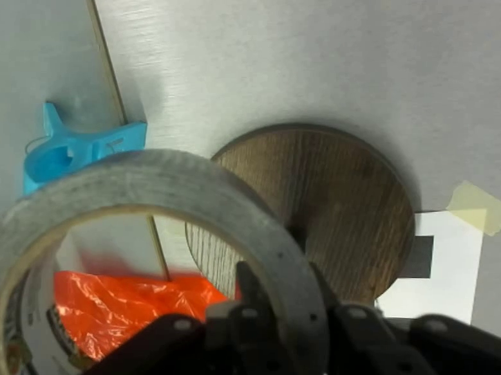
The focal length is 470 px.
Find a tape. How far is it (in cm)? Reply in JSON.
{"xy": [475, 206], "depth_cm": 32.8}
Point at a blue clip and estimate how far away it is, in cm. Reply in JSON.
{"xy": [69, 150], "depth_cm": 29.5}
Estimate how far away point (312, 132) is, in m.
0.317
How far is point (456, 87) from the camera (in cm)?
29.1
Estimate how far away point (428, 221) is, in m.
0.342
